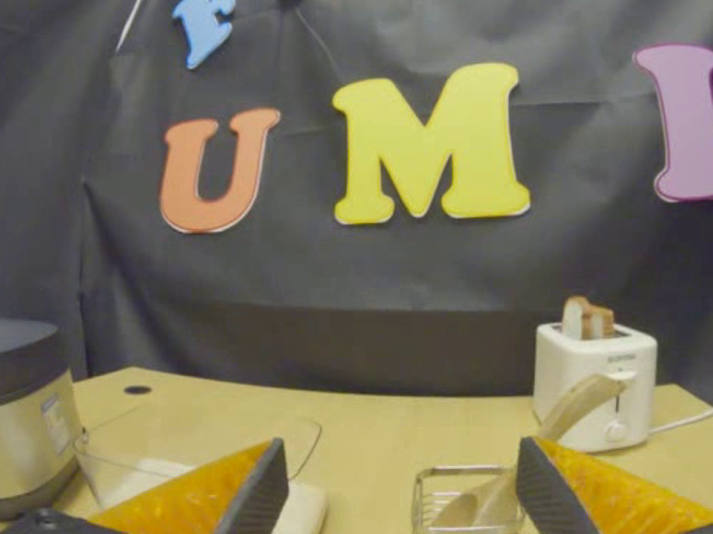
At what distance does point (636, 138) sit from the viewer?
656 mm

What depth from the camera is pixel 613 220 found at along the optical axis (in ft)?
2.230

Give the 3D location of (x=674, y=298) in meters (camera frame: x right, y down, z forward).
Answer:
(0.512, 0.057, 0.650)

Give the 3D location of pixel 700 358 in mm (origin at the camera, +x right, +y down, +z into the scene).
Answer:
(567, 171, 629)

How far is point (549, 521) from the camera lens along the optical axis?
0.101 meters

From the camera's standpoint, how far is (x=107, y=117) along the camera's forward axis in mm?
1209

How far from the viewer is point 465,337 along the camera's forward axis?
2.579 feet

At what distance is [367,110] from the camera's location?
875mm

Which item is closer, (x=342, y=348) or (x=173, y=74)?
(x=342, y=348)

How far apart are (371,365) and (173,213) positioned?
624mm

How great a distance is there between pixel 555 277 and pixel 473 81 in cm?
42.0

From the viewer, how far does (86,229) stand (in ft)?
3.854

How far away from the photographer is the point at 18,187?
98.1 centimetres

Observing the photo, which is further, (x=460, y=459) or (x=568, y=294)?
(x=568, y=294)

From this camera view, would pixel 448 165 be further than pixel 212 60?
No

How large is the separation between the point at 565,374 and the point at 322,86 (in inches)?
30.69

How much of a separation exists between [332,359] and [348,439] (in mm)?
260

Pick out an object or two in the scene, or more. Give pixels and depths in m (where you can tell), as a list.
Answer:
- rice container [197, 462]
- toaster [593, 363]: 0.497 m
- wooden spoon [545, 433]
